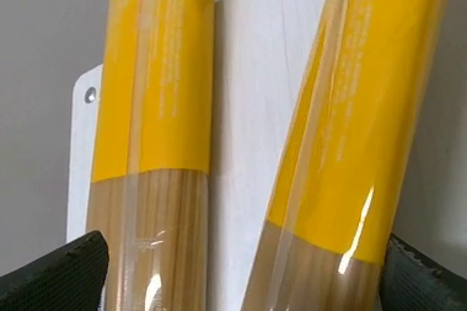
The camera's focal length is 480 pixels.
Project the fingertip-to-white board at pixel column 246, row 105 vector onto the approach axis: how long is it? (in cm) 10.4 cm
